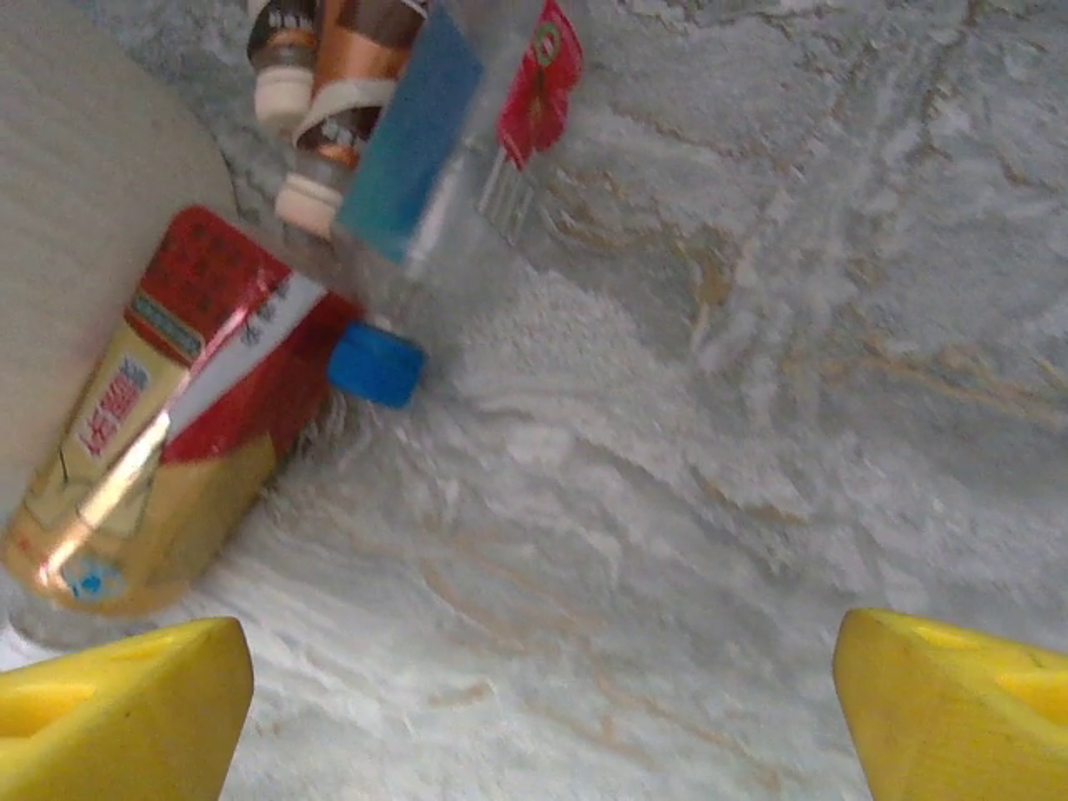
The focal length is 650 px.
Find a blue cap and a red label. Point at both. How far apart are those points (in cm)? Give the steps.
Blue cap: pixel (376, 364), depth ~ 22.0 cm
Red label: pixel (159, 459), depth ~ 21.2 cm
Difference across the image ~ 7.6 cm
Depth difference = 22.0 - 21.2 = 0.8 cm
Total distance = sqrt(difference across the image**2 + depth difference**2) = sqrt(7.6**2 + 0.8**2) = 7.6 cm
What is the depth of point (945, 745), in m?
0.070
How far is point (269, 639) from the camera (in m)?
0.254
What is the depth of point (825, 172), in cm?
22.5
